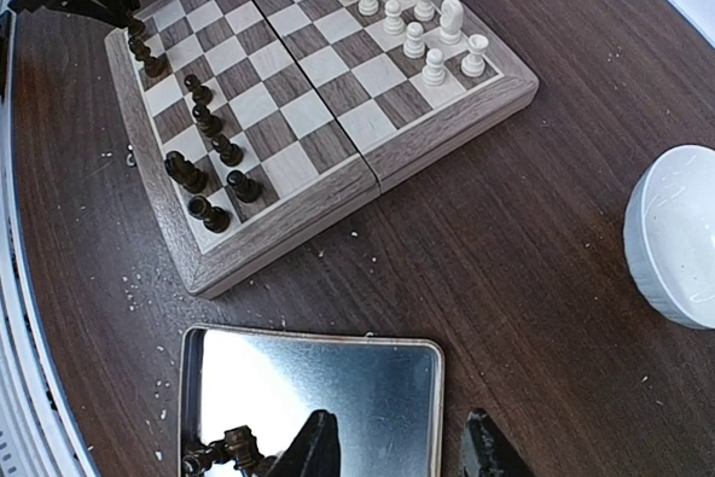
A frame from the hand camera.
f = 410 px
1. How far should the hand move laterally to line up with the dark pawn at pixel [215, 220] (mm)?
left 112 millimetres
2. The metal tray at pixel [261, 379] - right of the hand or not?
no
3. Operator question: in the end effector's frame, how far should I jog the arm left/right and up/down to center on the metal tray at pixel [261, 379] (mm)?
left 86 millimetres and down 110 millimetres
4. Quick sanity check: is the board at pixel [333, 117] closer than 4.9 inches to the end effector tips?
no
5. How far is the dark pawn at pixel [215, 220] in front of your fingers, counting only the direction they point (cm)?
15.2 centimetres
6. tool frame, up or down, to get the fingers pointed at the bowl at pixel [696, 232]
down
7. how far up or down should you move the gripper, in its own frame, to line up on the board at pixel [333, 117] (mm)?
up 34 millimetres
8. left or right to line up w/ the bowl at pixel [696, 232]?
right
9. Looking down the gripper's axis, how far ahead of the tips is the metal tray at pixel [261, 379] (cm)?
11.2 centimetres
